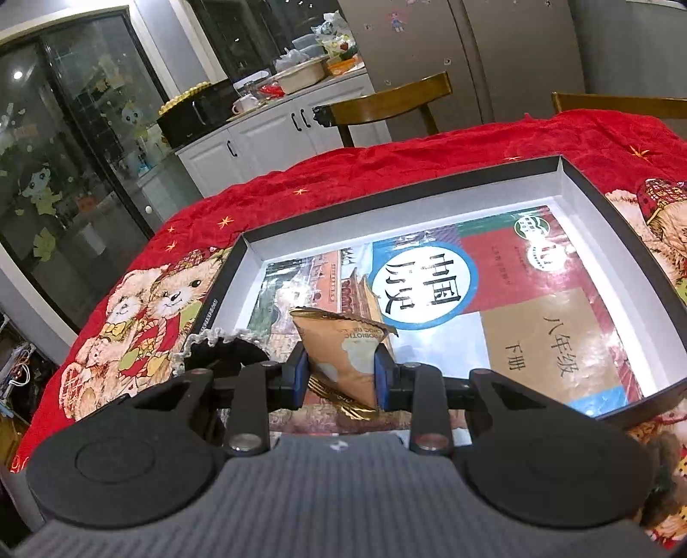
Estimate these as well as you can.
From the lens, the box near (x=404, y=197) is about 27.0 centimeters away.
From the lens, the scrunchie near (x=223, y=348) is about 16.4 centimeters away.
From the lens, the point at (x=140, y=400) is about 6.9 centimeters away.
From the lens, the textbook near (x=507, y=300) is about 18.5 centimeters away.
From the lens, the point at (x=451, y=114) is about 113.1 centimeters away.
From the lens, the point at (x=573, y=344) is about 14.3 centimeters away.
